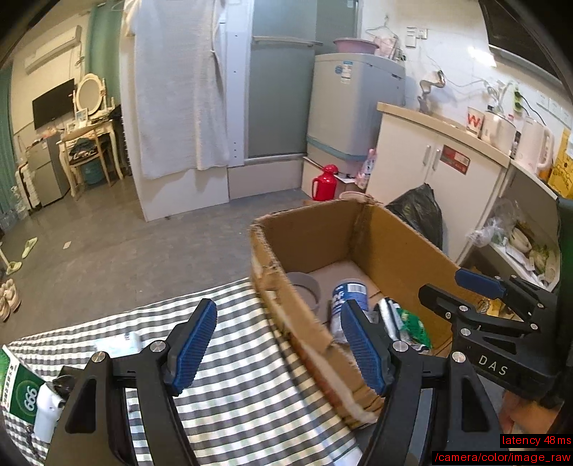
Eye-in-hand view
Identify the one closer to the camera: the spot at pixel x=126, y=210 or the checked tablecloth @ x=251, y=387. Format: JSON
{"answer": "checked tablecloth @ x=251, y=387"}
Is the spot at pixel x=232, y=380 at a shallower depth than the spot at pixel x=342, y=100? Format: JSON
{"answer": true}
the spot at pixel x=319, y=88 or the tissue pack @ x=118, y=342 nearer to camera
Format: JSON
{"answer": "tissue pack @ x=118, y=342"}
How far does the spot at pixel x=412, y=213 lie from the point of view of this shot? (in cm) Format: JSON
{"answer_cm": 83.2}
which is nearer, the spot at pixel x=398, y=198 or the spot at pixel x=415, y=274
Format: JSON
{"answer": "spot at pixel x=415, y=274"}
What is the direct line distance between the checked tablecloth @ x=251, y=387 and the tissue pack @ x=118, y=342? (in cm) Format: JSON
{"answer_cm": 17.4}
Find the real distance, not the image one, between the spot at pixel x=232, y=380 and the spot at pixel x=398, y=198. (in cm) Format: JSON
{"answer_cm": 101.8}
